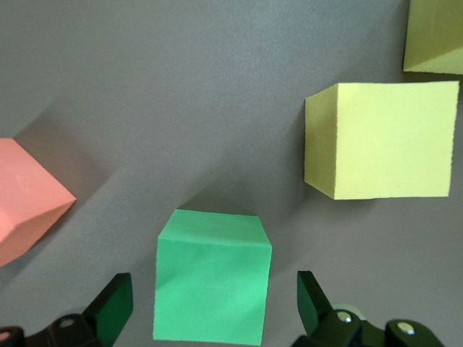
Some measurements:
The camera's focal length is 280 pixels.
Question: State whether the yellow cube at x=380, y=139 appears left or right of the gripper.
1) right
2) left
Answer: 1

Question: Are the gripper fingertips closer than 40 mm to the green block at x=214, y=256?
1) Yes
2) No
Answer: 1

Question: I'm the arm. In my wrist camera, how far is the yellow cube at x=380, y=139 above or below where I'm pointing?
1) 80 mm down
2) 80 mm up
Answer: 2

